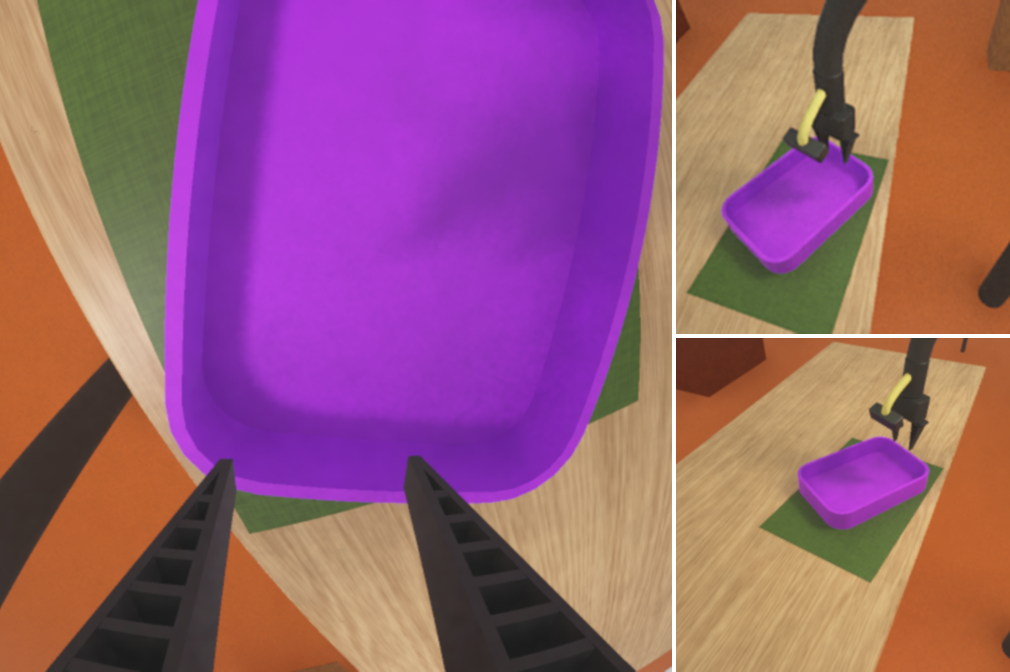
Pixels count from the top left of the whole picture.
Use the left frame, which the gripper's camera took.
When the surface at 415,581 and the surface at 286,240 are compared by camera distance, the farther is the surface at 415,581.
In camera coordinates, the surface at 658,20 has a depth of 0.116 meters.
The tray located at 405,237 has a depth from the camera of 0.182 meters.
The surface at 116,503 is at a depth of 1.045 meters.
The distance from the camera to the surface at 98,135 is 0.157 meters.
